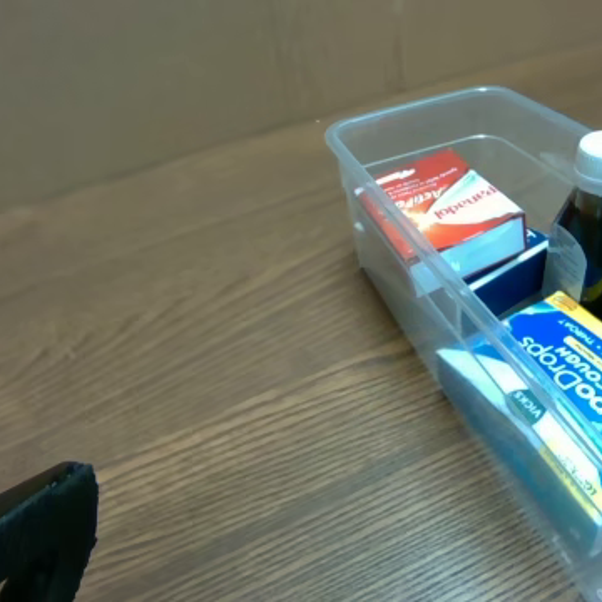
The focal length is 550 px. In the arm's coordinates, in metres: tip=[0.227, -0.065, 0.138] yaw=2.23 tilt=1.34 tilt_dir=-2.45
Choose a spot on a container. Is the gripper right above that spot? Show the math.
Container: at (427, 315)
Going straight down, the gripper lands: below the picture
Gap right in the picture ≈ 0.026 m
Gap up in the picture ≈ 0.161 m
Picture right, in the arm's axes = (cos(yaw), sin(yaw)) = (cos(2.23), sin(2.23)) = (-0.612, 0.790)
Picture up, in the arm's axes = (-sin(yaw), cos(yaw)) = (-0.790, -0.612)
Move = gap right * picture right + gap up * picture up = 0.026 * (-0.612, 0.790) + 0.161 * (-0.790, -0.612) = (-0.143, -0.078) m
Target = tip + move = (0.227, -0.065) + (-0.143, -0.078) = (0.084, -0.143) m
Distance to move = sqrt((-0.143)^2 + (-0.078)^2) = 0.163 m
Lined up (within 0.02 m)? 0.163 >= 0.02, so no
